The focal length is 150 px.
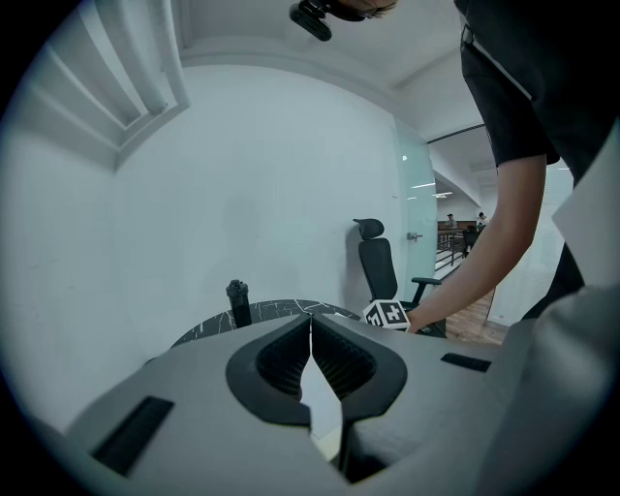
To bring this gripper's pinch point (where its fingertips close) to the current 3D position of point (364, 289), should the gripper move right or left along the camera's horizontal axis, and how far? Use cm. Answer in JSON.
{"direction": "right", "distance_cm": 51.9}

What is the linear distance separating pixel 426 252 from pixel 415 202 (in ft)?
2.576

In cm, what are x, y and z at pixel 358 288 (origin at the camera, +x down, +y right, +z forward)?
(37.6, 45.4, 129.2)

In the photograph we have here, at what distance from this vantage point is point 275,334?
0.076 m

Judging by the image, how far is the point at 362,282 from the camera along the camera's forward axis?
1.314m

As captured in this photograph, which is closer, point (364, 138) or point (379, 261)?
point (379, 261)

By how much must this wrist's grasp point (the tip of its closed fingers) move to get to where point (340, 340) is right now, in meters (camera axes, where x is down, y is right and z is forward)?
(0.001, 0.010, -0.033)

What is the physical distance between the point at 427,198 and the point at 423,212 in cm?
32.2

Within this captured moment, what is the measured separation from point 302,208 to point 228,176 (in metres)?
0.544

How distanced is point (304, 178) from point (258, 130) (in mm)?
506

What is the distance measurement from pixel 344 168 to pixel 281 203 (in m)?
0.687

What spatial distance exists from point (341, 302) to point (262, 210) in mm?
972

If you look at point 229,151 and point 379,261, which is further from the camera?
point 379,261

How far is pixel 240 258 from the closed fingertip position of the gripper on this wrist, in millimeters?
863

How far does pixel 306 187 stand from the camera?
1041 mm

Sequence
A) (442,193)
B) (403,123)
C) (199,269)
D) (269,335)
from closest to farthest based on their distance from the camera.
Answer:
(269,335), (199,269), (403,123), (442,193)

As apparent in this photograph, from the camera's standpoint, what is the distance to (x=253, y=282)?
891 mm

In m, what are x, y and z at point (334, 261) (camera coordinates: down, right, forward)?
(0.108, 0.200, 1.164)

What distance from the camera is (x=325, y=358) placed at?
8.8 cm

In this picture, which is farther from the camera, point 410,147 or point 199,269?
point 410,147

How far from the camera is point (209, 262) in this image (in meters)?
0.773

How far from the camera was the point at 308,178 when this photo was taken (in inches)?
41.14

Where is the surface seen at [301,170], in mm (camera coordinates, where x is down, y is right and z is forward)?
(-583, -60, 1021)

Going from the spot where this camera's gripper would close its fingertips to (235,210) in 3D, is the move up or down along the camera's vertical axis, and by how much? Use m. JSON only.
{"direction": "up", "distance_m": 0.283}

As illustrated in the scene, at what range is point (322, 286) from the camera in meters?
1.119

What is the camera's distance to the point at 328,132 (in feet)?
3.683

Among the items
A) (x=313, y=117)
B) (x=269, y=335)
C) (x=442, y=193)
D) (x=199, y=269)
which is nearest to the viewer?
(x=269, y=335)
